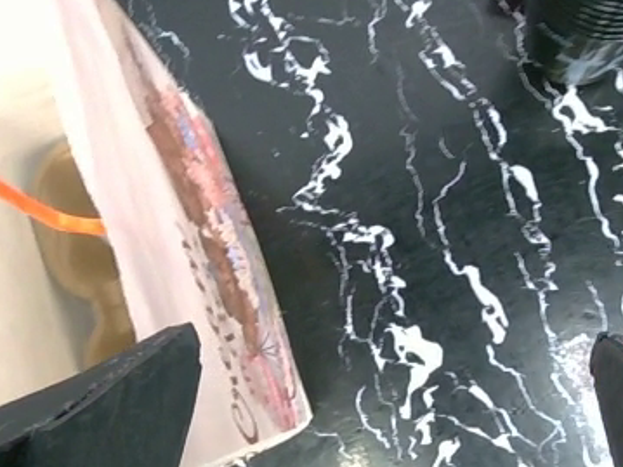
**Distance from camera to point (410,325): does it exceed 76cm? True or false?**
False

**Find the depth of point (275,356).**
About 35.1cm

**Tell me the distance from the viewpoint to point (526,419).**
About 39.9cm

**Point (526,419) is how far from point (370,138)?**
About 20.7cm

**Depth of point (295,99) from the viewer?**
About 46.4cm

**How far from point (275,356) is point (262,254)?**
About 10.8cm

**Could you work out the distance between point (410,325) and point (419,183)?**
About 9.3cm

